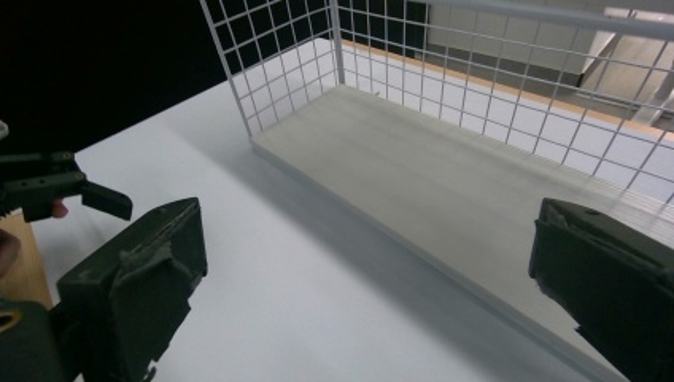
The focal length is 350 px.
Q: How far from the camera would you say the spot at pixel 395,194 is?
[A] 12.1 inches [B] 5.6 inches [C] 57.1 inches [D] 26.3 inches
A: [A] 12.1 inches
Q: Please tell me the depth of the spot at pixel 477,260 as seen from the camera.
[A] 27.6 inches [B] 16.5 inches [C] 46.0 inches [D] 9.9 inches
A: [D] 9.9 inches
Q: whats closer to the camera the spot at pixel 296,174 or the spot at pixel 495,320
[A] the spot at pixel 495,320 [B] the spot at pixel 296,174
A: [A] the spot at pixel 495,320
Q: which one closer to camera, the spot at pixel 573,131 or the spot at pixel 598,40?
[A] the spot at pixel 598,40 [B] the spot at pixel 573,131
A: [B] the spot at pixel 573,131
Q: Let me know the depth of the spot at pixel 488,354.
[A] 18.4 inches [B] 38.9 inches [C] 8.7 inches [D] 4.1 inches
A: [C] 8.7 inches
